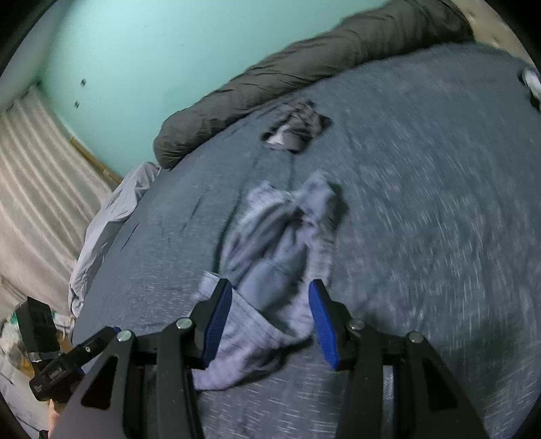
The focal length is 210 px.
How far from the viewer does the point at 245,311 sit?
17.2 centimetres

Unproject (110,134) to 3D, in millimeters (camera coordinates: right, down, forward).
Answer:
(-1409, -862, 1272)

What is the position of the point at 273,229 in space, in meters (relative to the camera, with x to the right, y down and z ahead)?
(0.003, -0.003, 0.232)

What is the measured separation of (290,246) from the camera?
23.4 cm

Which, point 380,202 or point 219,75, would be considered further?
point 219,75

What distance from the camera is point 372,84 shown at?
1.312 ft

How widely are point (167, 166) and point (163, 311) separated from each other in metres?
0.974

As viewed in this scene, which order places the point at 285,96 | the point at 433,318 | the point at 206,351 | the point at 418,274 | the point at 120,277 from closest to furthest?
the point at 206,351, the point at 433,318, the point at 418,274, the point at 120,277, the point at 285,96

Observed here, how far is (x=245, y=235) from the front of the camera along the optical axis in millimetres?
228

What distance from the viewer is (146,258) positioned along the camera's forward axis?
48.0cm

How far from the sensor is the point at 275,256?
229mm

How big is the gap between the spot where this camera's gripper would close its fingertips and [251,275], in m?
0.068

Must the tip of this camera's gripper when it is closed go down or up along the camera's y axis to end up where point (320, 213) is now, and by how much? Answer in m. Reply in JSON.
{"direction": "up", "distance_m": 0.055}

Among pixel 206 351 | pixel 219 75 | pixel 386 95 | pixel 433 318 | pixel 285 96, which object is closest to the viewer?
pixel 206 351

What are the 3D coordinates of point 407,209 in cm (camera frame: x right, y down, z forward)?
(14.0, -2.4, 17.8)

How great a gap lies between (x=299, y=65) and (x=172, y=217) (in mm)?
721

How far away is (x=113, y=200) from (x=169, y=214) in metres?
1.171

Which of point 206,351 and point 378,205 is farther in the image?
point 378,205

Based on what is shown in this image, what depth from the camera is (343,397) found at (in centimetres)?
11.3

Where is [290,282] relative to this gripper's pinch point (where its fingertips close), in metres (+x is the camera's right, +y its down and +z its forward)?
(0.018, 0.011, 0.065)

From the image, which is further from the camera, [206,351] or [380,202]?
[380,202]

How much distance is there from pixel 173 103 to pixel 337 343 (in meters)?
1.479

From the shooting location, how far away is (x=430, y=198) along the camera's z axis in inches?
6.54

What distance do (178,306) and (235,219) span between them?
0.175m

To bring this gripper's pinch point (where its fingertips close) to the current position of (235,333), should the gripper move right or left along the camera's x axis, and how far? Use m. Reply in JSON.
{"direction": "left", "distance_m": 0.032}

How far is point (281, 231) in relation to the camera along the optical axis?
237 millimetres

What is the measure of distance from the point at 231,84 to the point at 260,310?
1004 mm
